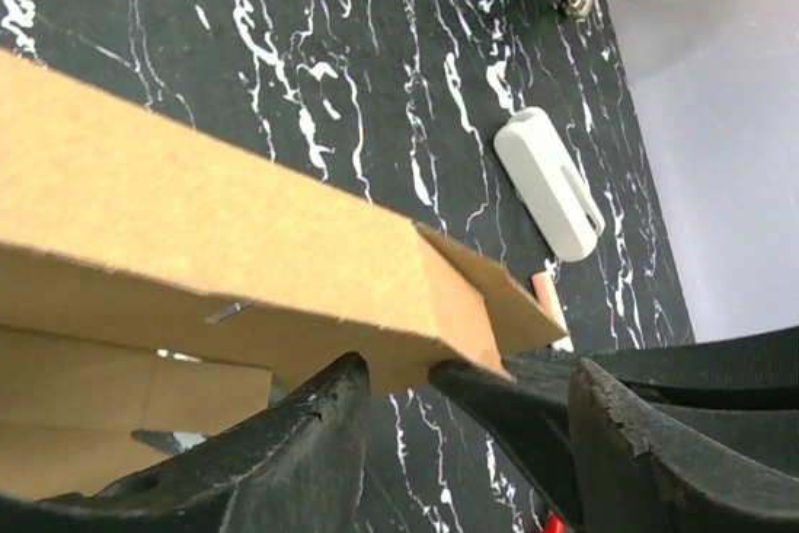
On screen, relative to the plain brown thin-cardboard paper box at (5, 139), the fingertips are lower.
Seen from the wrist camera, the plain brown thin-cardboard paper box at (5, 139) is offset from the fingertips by 6 centimeters left.
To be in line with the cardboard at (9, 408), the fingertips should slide 14 centimeters left.
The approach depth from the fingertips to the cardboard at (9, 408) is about 1 centimeter.
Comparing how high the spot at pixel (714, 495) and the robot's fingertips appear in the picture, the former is lower.
